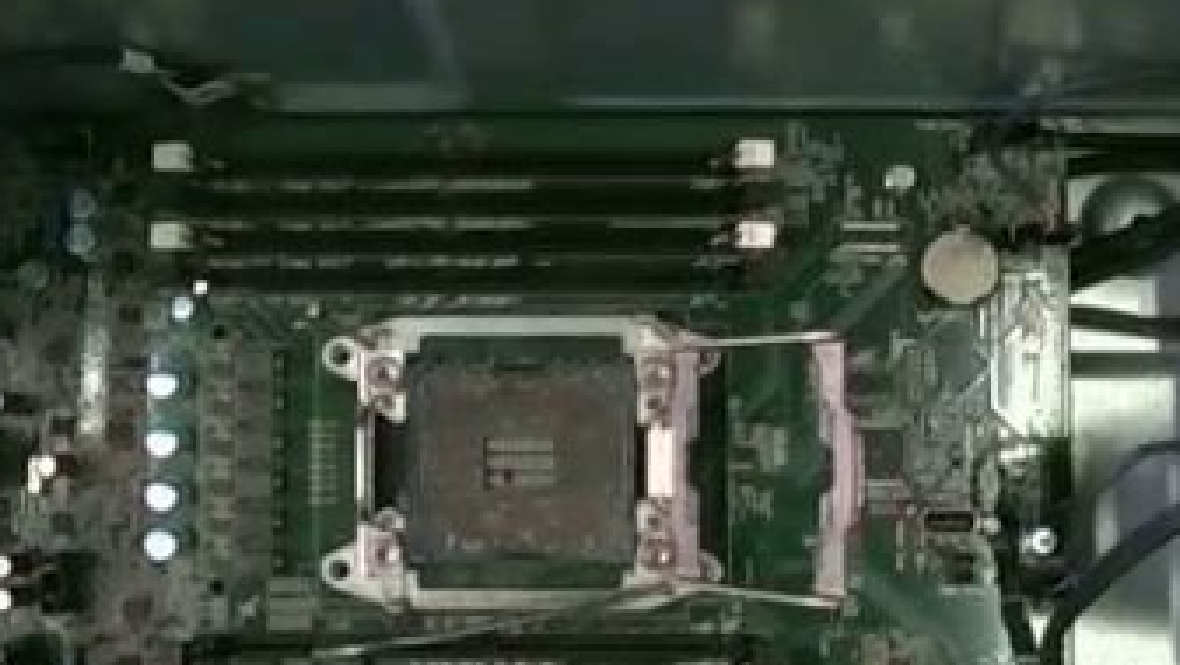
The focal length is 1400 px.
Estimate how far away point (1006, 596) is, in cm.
36.0
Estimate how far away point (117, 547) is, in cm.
36.2
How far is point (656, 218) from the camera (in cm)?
36.2
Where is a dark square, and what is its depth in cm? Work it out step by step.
Location: (519, 449)
Edge pixels: (404, 462), (635, 462)
Apparent size = 635 - 404 = 231 px
Actual size ≈ 6.0 cm
Distance = focal length * actual size / apparent size = 1400 * 6.0 / 231 = 36.4 cm
